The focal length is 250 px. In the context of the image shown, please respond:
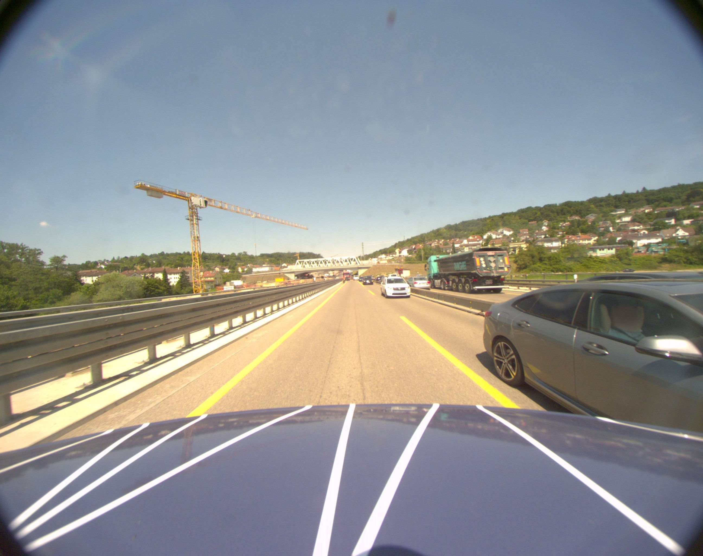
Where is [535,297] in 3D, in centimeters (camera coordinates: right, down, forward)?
(241, 22, 326)

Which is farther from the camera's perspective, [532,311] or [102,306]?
[102,306]

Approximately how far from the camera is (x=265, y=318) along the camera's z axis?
10420mm

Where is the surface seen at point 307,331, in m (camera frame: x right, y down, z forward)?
(-1.45, 1.62, 7.96)

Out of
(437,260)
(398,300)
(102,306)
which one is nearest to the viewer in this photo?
(398,300)

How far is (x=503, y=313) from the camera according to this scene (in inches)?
145

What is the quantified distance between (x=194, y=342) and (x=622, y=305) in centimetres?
856

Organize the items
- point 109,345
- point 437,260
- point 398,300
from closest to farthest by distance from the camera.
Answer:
point 109,345 < point 398,300 < point 437,260

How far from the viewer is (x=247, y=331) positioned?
7.92 meters

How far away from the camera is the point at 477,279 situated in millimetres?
17651

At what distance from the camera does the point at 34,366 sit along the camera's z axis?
2799 mm

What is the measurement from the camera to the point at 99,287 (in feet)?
248

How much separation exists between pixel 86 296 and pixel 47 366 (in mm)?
102861

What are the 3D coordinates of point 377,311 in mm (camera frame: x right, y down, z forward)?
(1156, 1456, 11795)

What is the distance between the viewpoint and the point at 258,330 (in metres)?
8.11

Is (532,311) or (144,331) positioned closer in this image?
(532,311)

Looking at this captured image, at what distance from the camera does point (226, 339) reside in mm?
6962

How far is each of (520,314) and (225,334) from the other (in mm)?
7509

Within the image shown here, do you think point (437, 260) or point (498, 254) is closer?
point (498, 254)

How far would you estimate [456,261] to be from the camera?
2083 cm

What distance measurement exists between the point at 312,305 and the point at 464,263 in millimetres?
12180

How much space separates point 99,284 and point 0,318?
61013mm

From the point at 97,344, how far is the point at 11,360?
811 mm
